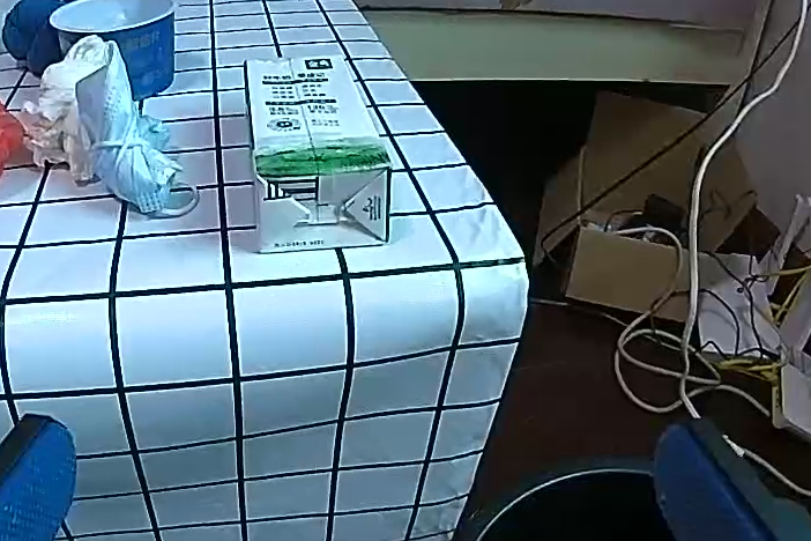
Not the length, the width: how wide is the cardboard box at column 318, row 148?
A) 10.8 cm
B) 2.7 cm
C) 1.4 cm
D) 5.4 cm
Answer: D
Calculate the distance from the light blue face mask at column 132, row 164 to the cardboard box at column 318, row 148.
A) 14.1 cm
B) 8.4 cm
Answer: B
For this image, determine the depth of the light blue face mask at column 132, row 164.
A) 18.7 cm
B) 29.7 cm
Answer: B
Give me the range from the camera to the cardboard box at column 318, row 148.
A) 28.0 cm
B) 43.6 cm
Answer: A
